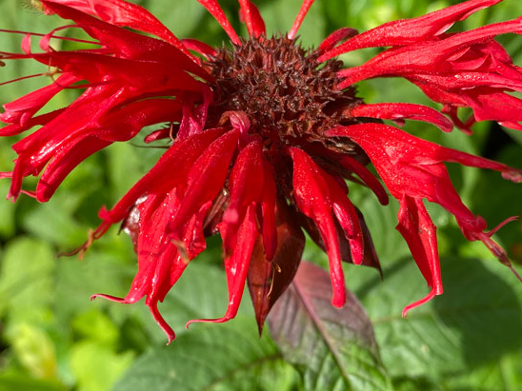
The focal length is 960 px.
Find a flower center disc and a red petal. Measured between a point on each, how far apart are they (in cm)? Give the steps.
Flower center disc: at (279, 88), depth ≈ 11.0 cm
Red petal: at (422, 23), depth ≈ 10.7 cm
Offset in the image plane ≈ 1.7 cm
Depth offset = 11.0 - 10.7 = 0.3 cm
Total distance = √(offset in the image plane² + depth offset²) = √(1.7² + 0.3²) = 1.7 cm
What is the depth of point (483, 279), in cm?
12.9
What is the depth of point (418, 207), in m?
0.101
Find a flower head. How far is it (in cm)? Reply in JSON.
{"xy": [268, 119], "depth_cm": 10.9}
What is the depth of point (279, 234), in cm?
10.1
